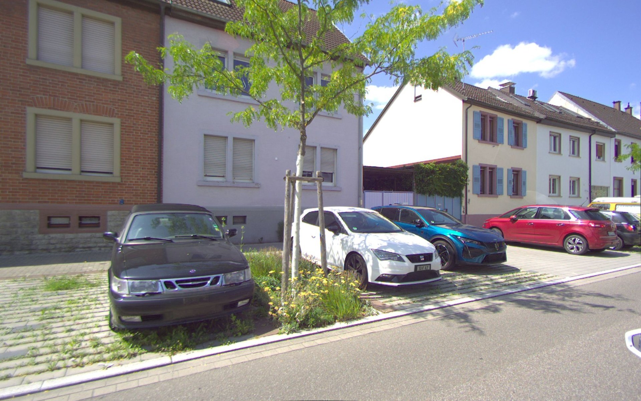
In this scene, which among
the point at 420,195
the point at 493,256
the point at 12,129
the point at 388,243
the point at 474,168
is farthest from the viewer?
the point at 474,168

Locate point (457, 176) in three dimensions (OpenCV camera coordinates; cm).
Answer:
(720, -133, 1755)

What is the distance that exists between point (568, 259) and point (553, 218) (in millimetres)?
2373

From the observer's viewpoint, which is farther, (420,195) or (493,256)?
(420,195)

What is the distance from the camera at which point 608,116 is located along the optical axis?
30539 mm

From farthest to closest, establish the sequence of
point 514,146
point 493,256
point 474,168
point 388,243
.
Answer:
point 514,146 → point 474,168 → point 493,256 → point 388,243

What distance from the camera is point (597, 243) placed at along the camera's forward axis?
35.2 feet

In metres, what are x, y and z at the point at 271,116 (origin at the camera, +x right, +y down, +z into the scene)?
(-0.94, -1.53, 6.04)

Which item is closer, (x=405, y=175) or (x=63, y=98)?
(x=63, y=98)

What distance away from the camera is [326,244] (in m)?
6.85

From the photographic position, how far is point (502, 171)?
19.9 meters

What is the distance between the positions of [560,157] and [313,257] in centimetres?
2373

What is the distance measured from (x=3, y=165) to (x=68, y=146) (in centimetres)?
147

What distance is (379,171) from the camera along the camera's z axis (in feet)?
55.6

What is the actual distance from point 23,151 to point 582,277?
13982mm

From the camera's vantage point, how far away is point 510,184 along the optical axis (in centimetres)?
2097

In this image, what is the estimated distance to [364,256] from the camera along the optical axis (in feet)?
19.0

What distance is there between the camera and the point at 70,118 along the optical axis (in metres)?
9.17

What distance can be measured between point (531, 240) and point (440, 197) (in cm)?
537

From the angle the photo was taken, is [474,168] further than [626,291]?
Yes

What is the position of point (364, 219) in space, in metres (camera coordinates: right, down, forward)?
(1.03, 0.40, 8.21)

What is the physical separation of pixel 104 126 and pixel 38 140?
62.4 inches

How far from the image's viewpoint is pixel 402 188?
16.4 m
